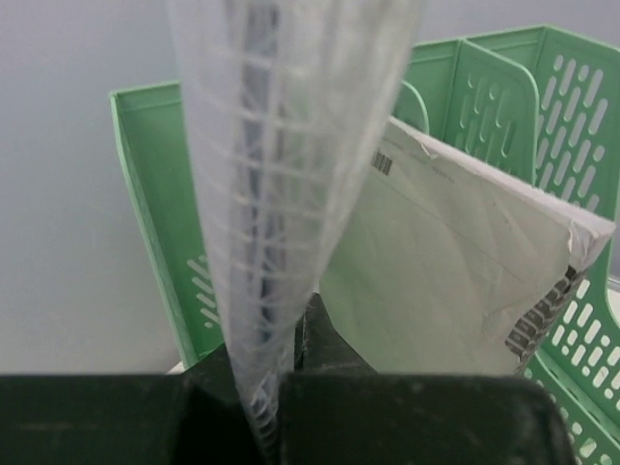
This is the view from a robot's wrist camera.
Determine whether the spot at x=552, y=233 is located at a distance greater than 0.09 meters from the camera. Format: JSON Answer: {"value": true}
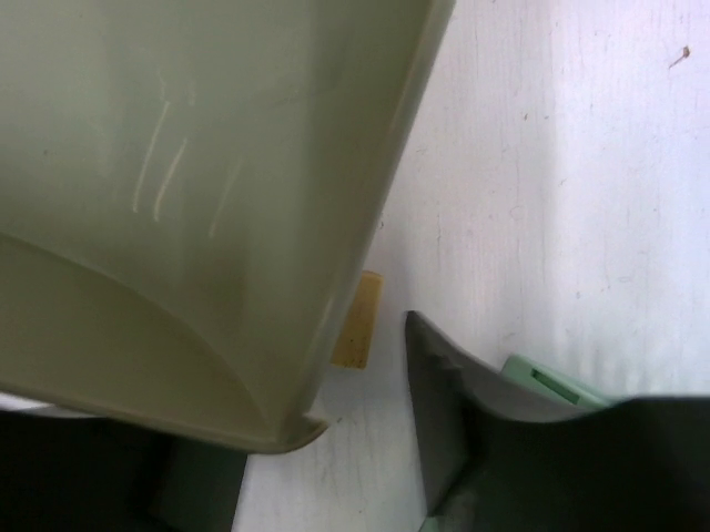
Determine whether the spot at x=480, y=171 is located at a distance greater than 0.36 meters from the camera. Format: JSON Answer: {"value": false}
